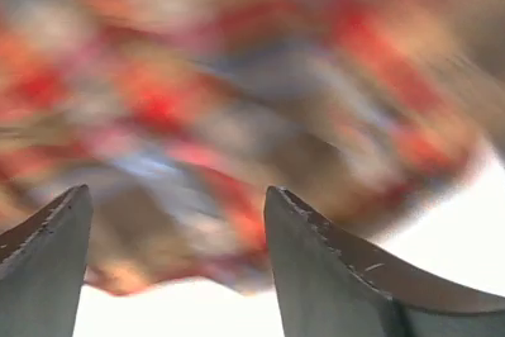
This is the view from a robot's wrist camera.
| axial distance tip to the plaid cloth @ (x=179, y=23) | 4.4 in |
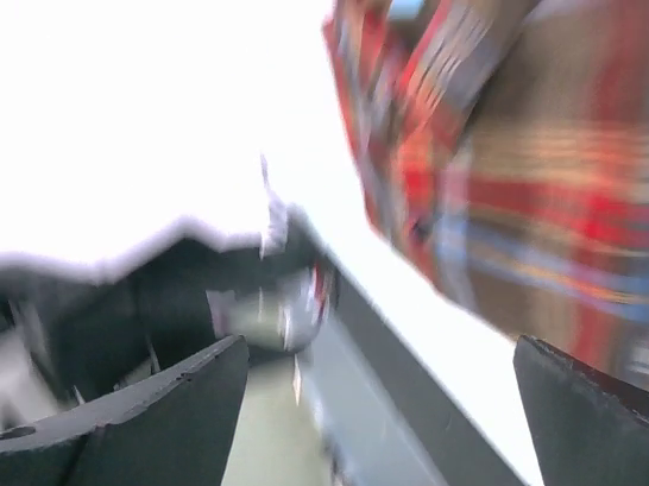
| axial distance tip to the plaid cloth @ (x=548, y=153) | 2.8 in |
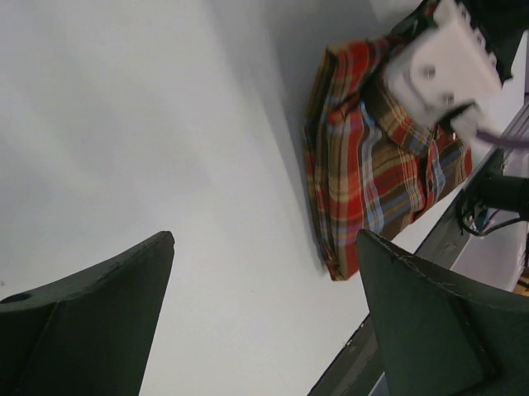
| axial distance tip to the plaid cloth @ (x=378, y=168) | 5.1 in |
